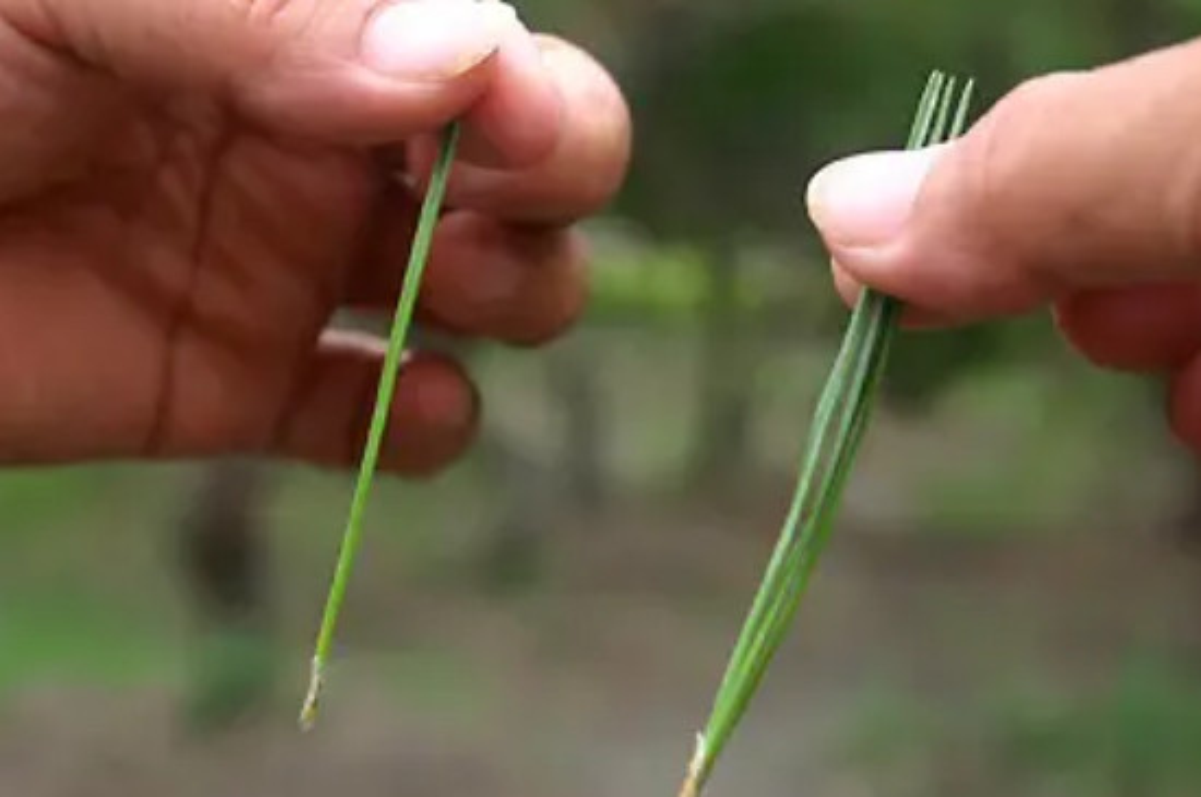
the green pine needle located at (817, 472) end-to-end length (cm) = 8.1
the green pine needle located at (817, 472) camera distance (cm) = 36.8
the single green needle located at (378, 420) camera range (cm) = 36.3
